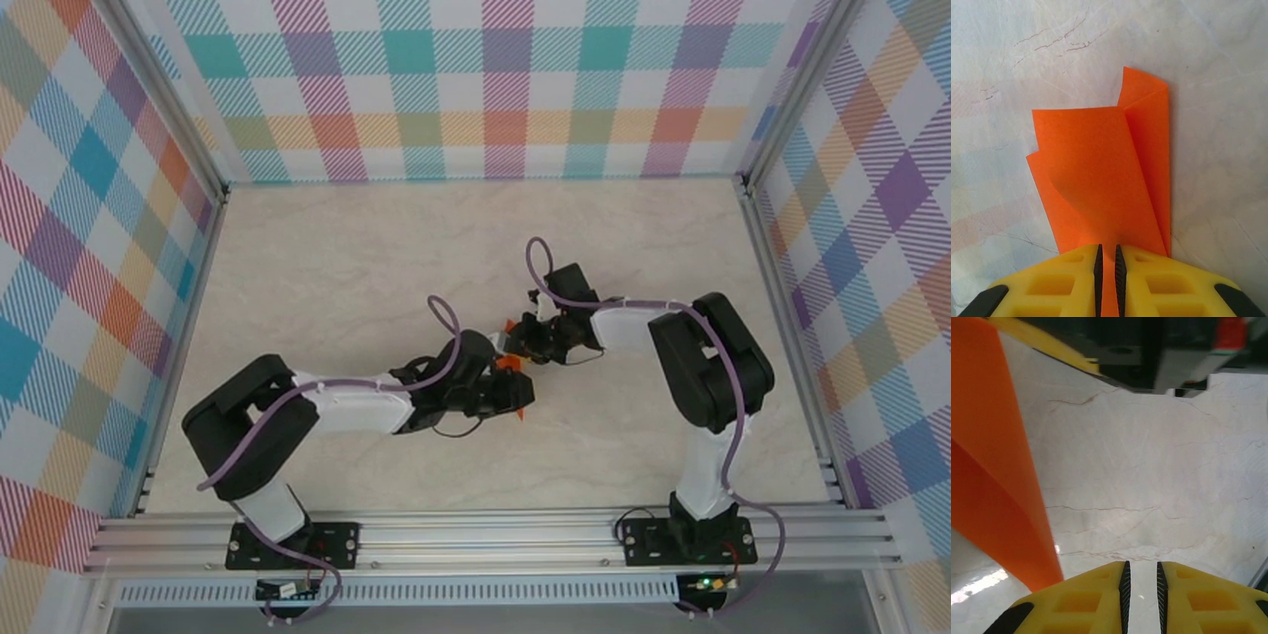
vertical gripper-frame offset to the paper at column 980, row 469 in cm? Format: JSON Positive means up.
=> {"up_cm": 3.2}
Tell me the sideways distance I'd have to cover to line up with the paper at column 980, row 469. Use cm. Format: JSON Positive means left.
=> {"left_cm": 6.2}
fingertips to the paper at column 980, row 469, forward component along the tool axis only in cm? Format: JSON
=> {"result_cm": 2.2}
